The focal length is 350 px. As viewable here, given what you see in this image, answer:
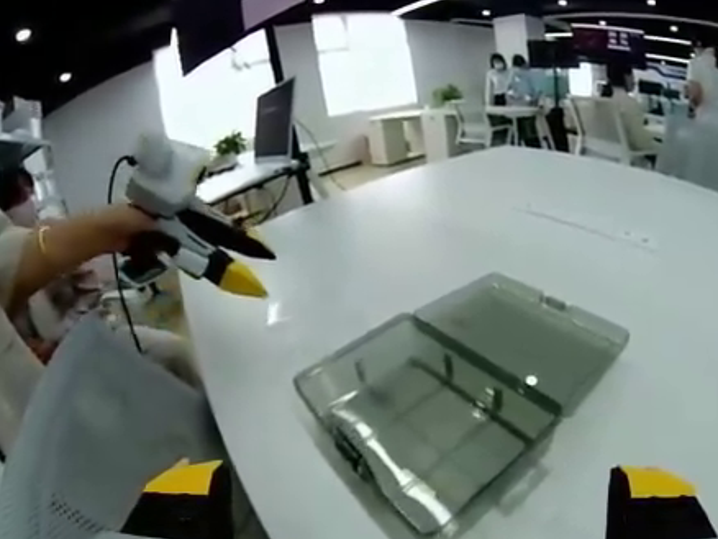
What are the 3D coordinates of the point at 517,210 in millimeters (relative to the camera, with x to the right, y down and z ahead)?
(280, -114, 575)

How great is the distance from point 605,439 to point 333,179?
15.145ft

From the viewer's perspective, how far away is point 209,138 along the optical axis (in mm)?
4097

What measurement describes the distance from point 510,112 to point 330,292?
3.50 metres

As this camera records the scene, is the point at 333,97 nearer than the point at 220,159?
No

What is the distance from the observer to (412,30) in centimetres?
468.3

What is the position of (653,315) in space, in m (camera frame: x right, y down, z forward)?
(0.305, 0.039, 0.265)

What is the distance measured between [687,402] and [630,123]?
200.1 centimetres

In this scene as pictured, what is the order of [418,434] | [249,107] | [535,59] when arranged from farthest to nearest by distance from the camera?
1. [249,107]
2. [535,59]
3. [418,434]

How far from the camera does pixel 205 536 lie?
5.8 centimetres

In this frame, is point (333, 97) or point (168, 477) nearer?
point (168, 477)

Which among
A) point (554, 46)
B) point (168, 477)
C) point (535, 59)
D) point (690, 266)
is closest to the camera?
point (168, 477)

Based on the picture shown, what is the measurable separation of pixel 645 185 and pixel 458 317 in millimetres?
729

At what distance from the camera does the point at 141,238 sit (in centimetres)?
29.6

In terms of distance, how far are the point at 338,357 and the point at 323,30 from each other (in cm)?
546.9

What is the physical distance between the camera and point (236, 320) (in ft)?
1.48

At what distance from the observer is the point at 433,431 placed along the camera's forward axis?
0.23m

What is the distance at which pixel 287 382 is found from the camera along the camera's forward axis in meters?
0.32

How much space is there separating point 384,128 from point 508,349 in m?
4.65

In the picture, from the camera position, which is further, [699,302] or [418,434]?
[699,302]

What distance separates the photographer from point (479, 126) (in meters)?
3.22

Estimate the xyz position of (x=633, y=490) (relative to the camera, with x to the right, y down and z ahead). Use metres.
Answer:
(0.073, 0.059, 0.057)

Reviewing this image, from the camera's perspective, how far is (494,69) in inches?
152.52
